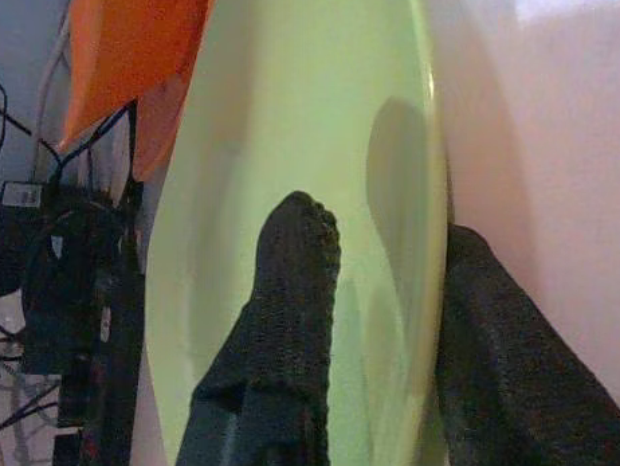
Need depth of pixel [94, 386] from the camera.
39.5 cm.
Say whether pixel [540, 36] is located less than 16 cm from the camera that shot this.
Yes.
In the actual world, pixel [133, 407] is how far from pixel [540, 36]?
38.5 cm.
